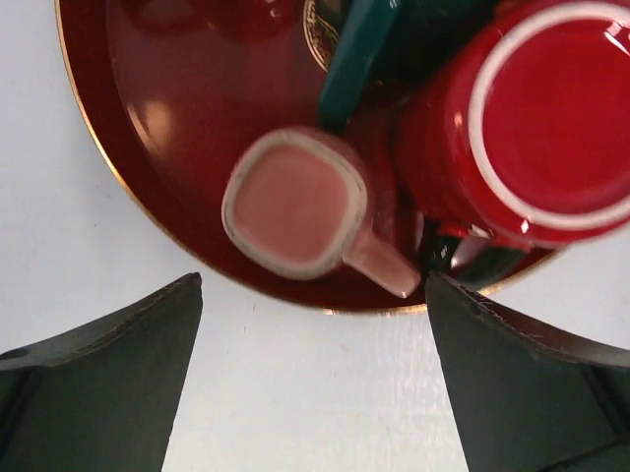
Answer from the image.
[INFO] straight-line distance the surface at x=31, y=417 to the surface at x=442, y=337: 115 mm
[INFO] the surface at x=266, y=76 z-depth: 202 mm
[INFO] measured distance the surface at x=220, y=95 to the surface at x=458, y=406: 181 mm
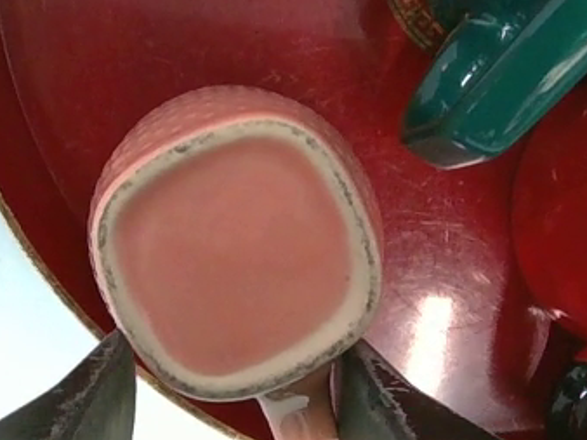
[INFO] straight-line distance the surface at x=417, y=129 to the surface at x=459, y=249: 49 mm
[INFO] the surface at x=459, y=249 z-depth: 198 mm
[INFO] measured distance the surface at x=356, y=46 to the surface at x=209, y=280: 100 mm
